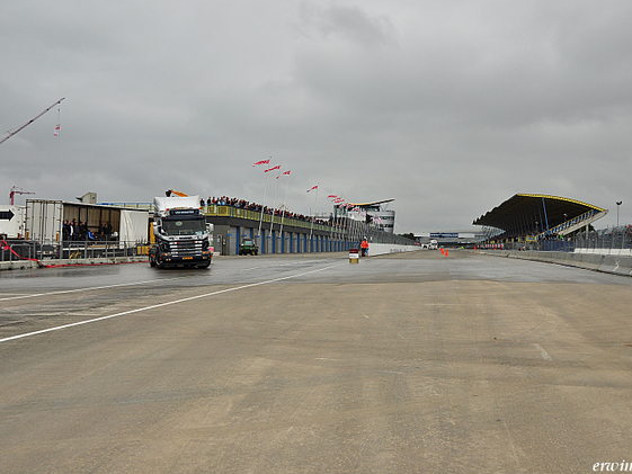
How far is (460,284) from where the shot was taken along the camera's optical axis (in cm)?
1801

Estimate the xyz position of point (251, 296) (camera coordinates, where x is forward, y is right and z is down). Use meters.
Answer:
(14.27, -1.57, 1.47)

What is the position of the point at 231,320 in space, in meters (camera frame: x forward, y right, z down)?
(9.97, -1.45, 1.43)

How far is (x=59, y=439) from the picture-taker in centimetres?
409

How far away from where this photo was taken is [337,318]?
33.8ft

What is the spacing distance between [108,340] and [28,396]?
2833mm

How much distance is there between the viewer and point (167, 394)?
5192 mm

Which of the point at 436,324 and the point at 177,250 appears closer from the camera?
the point at 436,324

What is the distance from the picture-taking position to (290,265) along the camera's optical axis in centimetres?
3662

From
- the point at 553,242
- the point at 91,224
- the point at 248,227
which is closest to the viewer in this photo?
the point at 91,224

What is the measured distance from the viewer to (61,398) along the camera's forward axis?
5099 mm

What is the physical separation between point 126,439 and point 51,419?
2.79 ft

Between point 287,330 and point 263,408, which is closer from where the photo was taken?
point 263,408

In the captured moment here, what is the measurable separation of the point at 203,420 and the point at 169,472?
930 millimetres

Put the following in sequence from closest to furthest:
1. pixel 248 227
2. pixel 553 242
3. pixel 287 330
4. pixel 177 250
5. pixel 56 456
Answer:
pixel 56 456, pixel 287 330, pixel 177 250, pixel 553 242, pixel 248 227

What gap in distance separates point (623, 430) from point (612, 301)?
31.8 ft

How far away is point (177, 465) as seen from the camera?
11.9ft

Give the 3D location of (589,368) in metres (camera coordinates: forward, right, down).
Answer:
(6.25, 2.97, 1.43)

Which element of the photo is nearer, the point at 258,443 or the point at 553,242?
the point at 258,443

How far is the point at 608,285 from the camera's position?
17.4 metres

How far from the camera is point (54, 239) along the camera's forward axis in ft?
117

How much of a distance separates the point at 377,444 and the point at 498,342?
4338 millimetres

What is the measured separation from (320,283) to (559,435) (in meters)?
15.2
